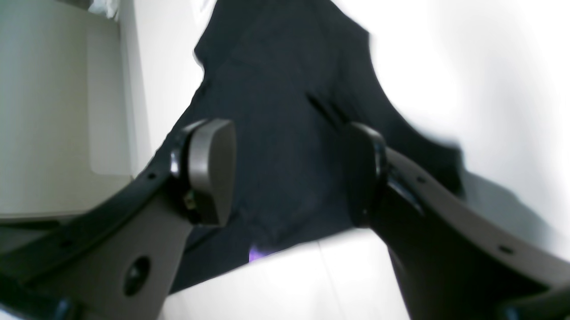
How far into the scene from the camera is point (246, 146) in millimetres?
338

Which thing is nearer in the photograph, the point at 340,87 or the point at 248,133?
the point at 340,87

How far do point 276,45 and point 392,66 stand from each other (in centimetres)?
15.4

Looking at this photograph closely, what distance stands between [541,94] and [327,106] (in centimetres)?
15.0

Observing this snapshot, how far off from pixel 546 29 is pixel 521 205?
0.10m

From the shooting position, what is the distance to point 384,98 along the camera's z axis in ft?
0.67

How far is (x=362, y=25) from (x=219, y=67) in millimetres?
254

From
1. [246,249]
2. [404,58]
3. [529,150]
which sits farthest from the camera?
[246,249]

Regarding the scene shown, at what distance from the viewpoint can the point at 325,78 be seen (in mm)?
247

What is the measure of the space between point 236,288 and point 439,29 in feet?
1.21

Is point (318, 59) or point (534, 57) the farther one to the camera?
point (318, 59)

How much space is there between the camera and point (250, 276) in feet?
1.05

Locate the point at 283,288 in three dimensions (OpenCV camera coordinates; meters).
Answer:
(-0.002, 0.145, 0.276)

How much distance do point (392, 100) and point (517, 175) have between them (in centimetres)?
9.5

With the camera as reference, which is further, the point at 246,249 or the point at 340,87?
the point at 246,249

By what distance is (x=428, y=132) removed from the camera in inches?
7.04

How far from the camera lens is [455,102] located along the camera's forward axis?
16.8 centimetres

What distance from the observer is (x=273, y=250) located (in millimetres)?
289

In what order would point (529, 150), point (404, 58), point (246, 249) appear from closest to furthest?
point (529, 150) < point (404, 58) < point (246, 249)

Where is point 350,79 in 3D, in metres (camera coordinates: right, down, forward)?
(0.061, -0.076, 0.228)

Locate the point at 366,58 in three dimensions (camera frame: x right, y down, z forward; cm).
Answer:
(7.2, -9.1, 21.7)

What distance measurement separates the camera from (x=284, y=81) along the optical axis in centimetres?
28.8

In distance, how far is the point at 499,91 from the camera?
152 mm
